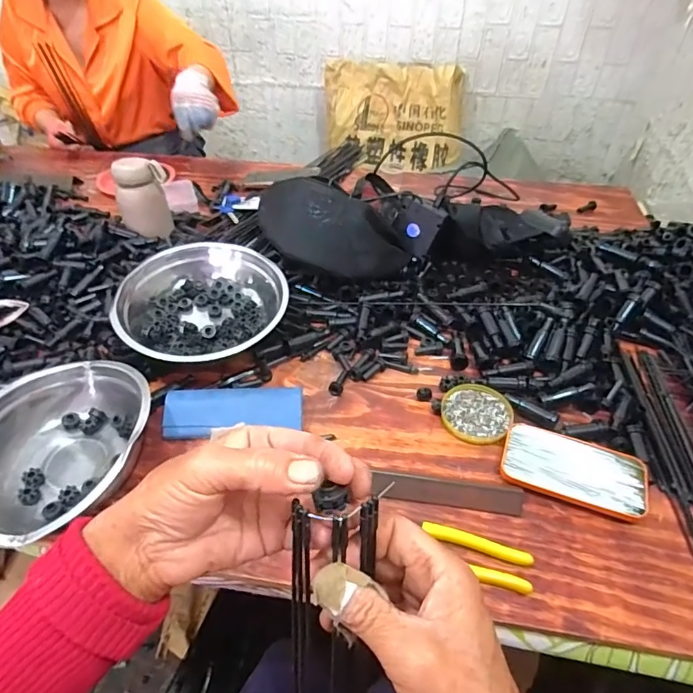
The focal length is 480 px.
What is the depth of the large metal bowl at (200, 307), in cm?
67.3
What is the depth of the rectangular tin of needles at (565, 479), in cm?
52.1
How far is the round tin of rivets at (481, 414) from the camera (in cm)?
58.5
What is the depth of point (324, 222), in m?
0.704
